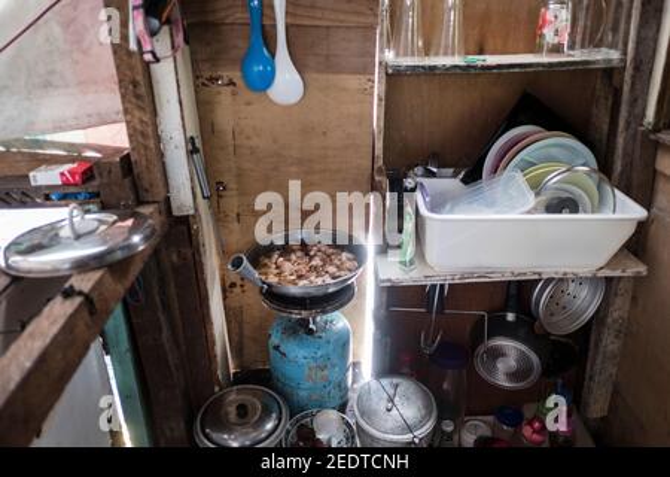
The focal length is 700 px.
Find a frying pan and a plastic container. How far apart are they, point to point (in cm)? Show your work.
Frying pan: at (297, 239), depth ≈ 187.3 cm
Plastic container: at (521, 236), depth ≈ 158.0 cm
Gap across the image ≈ 52.0 cm
Depth gap = 187.3 − 158.0 = 29.3 cm
Distance = √(gap across the image² + depth gap²) = √(52.0² + 29.3²) = 59.7 cm
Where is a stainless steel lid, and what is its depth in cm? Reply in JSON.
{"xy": [243, 418], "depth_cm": 174.8}
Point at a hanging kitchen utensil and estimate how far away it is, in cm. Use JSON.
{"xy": [508, 348], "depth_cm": 195.6}
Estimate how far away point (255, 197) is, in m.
1.873
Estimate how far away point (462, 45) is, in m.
1.729
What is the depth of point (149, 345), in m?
1.669
